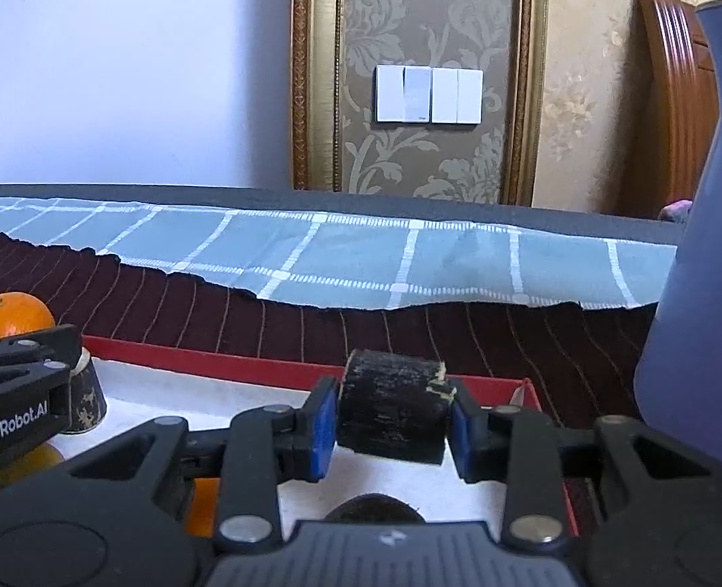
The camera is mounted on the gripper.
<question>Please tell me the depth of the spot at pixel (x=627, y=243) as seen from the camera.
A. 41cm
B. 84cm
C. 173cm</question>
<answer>A</answer>
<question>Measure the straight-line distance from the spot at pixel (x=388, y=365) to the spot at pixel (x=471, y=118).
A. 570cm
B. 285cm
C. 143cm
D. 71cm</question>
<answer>D</answer>
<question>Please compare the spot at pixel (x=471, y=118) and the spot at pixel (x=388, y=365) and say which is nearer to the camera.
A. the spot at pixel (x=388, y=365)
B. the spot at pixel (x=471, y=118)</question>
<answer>A</answer>
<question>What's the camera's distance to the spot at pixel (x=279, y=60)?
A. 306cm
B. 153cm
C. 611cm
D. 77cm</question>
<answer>D</answer>
